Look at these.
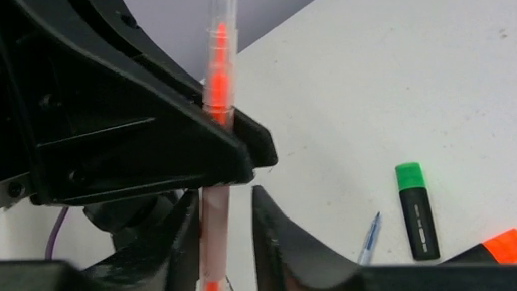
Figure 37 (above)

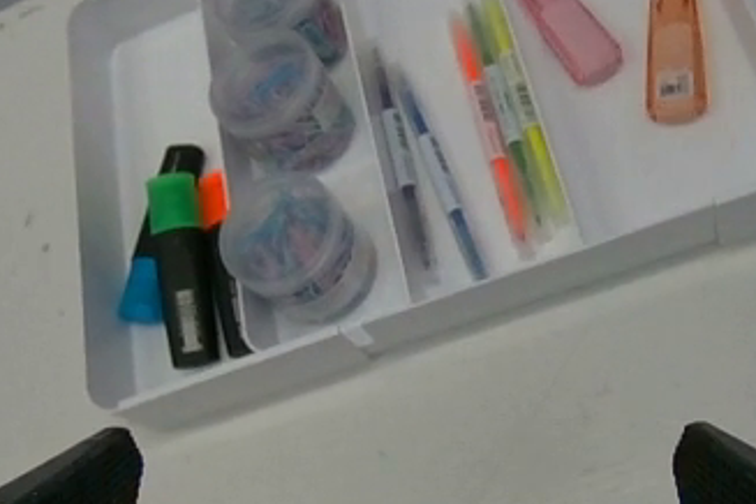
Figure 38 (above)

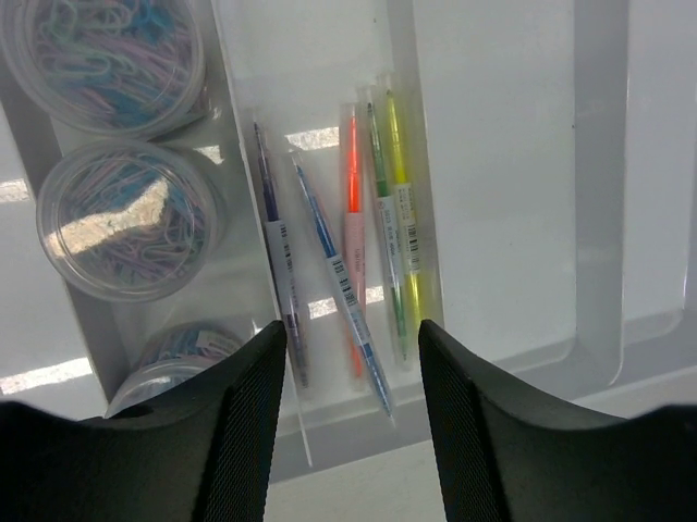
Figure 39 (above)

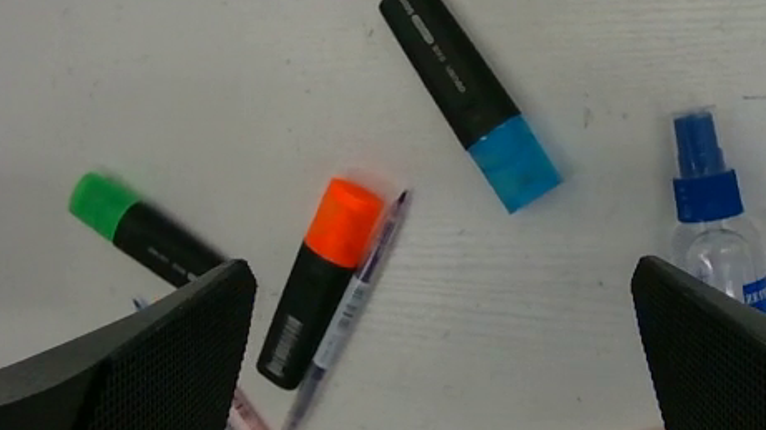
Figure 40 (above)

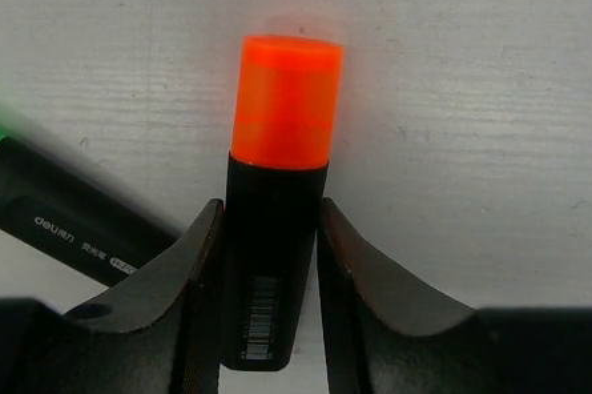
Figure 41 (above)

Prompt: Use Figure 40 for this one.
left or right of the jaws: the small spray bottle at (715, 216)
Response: Right

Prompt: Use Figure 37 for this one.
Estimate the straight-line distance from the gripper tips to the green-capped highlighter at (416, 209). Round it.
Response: 0.32 meters

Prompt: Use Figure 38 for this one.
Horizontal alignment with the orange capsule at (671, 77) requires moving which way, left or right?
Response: Right

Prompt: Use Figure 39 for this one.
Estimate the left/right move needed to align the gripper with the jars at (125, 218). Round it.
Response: Left: 0.08 meters

